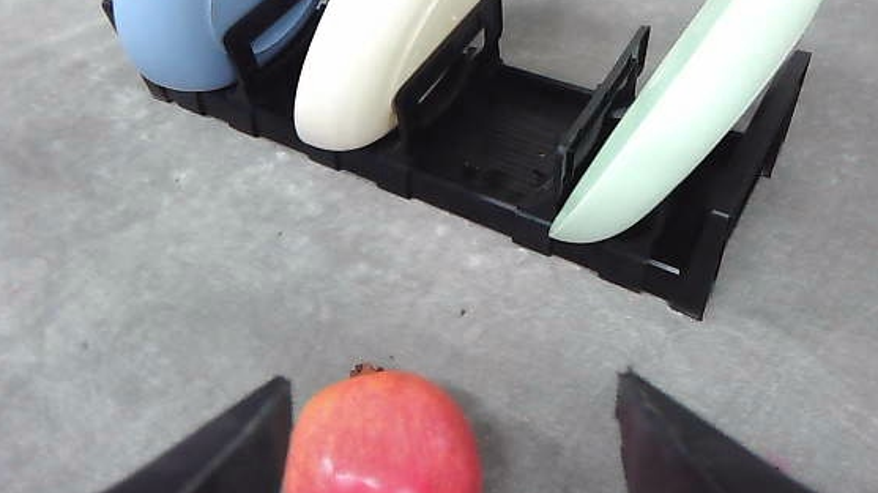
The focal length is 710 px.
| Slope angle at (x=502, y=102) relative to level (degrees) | 4 deg |
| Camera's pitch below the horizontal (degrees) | 52 deg |
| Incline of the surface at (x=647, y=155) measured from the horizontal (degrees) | 84 deg |
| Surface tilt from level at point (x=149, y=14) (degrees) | 81 deg |
